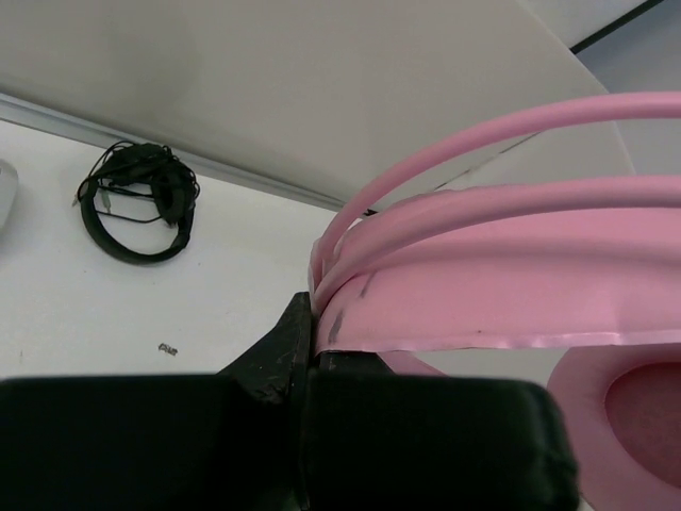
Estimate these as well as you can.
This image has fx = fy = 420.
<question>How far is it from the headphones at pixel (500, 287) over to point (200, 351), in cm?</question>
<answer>62.4</answer>
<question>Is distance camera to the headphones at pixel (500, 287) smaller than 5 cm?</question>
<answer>no</answer>
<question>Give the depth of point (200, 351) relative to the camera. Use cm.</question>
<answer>64.4</answer>
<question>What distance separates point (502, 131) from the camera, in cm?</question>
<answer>10.5</answer>
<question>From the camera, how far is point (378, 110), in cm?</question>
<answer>71.1</answer>
